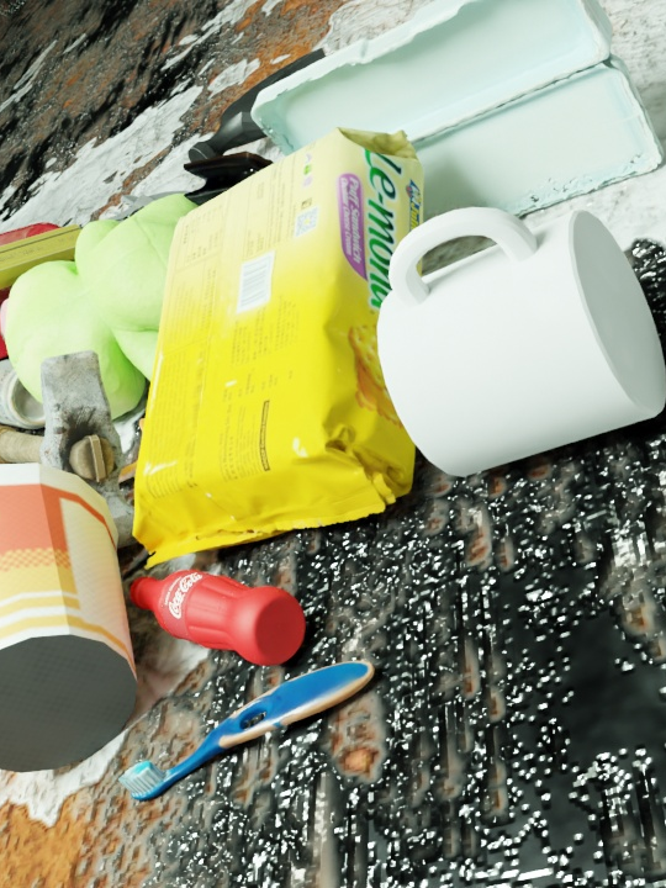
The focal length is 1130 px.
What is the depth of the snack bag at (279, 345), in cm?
62.1
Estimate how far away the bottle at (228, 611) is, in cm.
56.7
